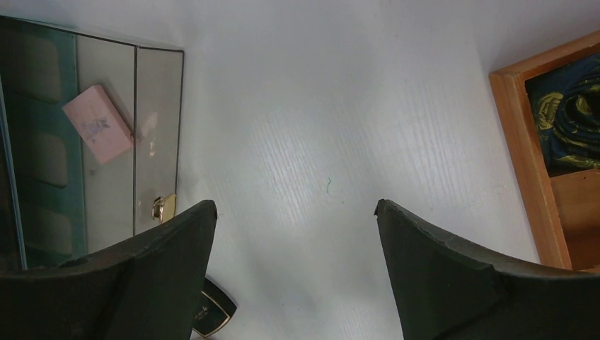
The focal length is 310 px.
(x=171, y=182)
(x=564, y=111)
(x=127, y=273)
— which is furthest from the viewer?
(x=171, y=182)

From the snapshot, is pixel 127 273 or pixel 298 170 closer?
pixel 127 273

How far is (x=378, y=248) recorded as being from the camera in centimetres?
33.2

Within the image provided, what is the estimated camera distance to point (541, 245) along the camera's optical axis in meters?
0.279

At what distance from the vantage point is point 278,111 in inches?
12.14

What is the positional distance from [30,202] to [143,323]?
18.03 inches

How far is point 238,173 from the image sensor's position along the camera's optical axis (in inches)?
13.35

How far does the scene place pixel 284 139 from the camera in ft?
1.038

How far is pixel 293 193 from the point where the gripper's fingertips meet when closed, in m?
0.183

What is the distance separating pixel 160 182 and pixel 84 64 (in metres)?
0.159

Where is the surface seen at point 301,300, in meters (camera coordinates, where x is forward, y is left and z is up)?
(0.375, -0.004, -0.159)

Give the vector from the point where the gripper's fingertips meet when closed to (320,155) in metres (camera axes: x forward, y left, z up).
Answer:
(0.164, -0.024, 0.033)

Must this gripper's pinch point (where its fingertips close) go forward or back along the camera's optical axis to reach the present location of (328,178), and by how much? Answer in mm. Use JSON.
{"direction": "forward", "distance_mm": 170}

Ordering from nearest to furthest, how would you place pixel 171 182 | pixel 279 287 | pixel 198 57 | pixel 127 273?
pixel 127 273 → pixel 198 57 → pixel 171 182 → pixel 279 287

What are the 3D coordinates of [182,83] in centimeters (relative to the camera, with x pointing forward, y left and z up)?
(32.2, 12.3, 9.2)

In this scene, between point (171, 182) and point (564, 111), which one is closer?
point (564, 111)

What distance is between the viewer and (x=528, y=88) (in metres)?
0.221

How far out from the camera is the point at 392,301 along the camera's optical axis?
350 mm

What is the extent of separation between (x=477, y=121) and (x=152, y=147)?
0.993 ft

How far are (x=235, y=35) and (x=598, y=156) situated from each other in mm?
308

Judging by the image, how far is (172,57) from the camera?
290mm

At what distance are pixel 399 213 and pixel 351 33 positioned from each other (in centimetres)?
20.8

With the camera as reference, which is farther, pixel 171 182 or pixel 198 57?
pixel 171 182

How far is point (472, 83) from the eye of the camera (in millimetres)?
265

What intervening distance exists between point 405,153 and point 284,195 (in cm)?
13.3

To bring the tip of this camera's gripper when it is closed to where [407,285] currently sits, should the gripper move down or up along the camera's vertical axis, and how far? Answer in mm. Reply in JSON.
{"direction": "down", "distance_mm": 24}

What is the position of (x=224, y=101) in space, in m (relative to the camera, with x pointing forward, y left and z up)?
(0.316, 0.076, 0.072)
